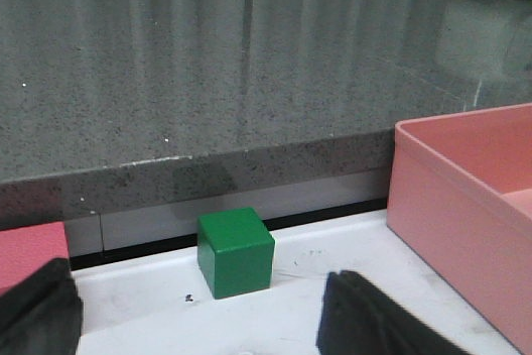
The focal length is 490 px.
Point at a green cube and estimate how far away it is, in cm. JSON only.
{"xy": [235, 240], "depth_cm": 37.4}
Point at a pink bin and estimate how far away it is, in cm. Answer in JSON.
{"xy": [461, 178], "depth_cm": 36.3}
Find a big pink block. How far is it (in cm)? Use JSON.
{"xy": [9, 255], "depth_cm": 33.7}
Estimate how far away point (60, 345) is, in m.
0.10
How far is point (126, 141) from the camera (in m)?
0.41
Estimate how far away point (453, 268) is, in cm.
39.4
